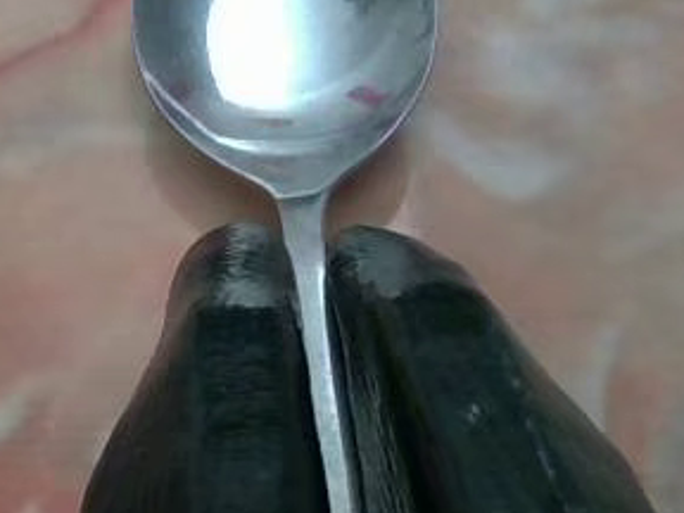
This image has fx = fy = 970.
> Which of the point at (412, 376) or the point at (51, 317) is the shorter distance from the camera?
the point at (412, 376)
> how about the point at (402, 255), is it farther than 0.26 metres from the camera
no
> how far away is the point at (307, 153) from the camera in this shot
0.125 metres
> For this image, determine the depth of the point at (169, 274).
0.111 metres
